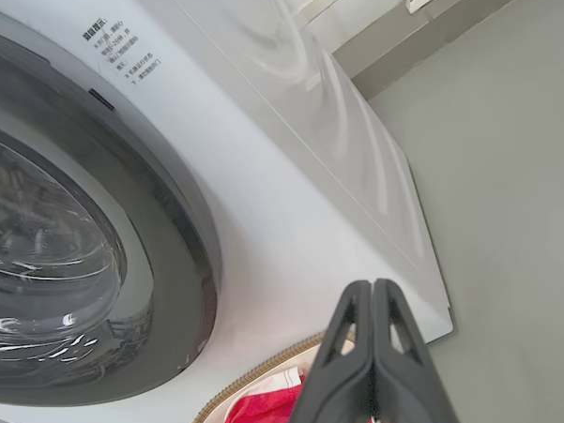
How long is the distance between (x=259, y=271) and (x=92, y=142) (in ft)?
0.68

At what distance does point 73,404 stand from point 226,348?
0.641 feet

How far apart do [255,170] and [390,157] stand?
37.2 centimetres

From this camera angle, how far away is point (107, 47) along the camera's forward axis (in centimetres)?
35.1

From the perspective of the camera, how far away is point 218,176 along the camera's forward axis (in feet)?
1.36

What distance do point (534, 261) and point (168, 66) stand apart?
0.47 meters

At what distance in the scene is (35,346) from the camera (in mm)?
556

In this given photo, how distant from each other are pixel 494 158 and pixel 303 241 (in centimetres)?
42.9

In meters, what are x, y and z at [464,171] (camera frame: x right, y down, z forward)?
(0.311, -0.069, 0.750)

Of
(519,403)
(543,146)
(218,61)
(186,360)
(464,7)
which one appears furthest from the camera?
(464,7)

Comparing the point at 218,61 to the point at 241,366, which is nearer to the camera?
the point at 218,61

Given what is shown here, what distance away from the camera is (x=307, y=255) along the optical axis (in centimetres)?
47.0

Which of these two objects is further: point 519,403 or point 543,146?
point 543,146

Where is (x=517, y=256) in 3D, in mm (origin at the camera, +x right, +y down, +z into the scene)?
(308, 60, 562)

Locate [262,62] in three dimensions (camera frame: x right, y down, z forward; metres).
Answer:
(-0.018, -0.148, 0.464)

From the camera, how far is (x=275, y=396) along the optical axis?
0.53m

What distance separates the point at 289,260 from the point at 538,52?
0.68m

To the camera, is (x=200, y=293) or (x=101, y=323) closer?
(x=200, y=293)

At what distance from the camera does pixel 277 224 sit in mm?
446

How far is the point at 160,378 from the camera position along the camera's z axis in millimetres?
554

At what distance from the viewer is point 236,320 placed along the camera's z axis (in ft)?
1.76

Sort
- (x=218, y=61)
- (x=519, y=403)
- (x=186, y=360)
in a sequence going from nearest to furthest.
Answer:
(x=218, y=61) → (x=519, y=403) → (x=186, y=360)

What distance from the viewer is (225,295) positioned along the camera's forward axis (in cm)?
51.3
